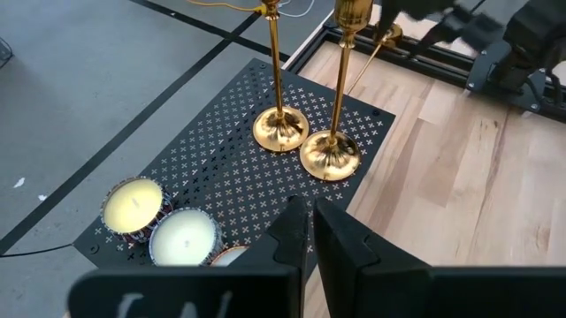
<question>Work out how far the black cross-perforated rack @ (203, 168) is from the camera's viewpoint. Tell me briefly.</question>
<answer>The camera sees the black cross-perforated rack @ (203, 168) at a depth of 32.7 cm.</answer>
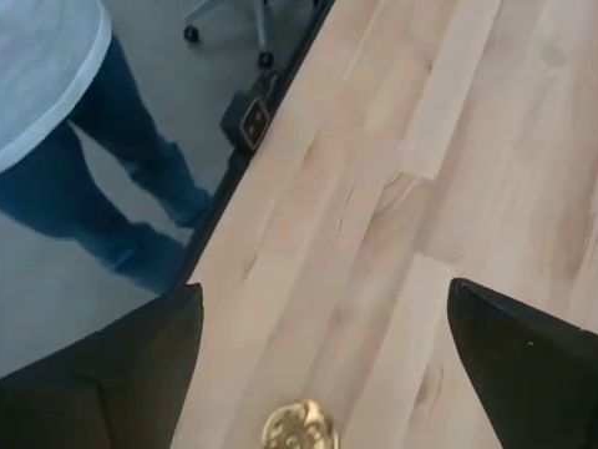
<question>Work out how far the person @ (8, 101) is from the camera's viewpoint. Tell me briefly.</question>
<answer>The camera sees the person @ (8, 101) at a depth of 55.8 cm.</answer>
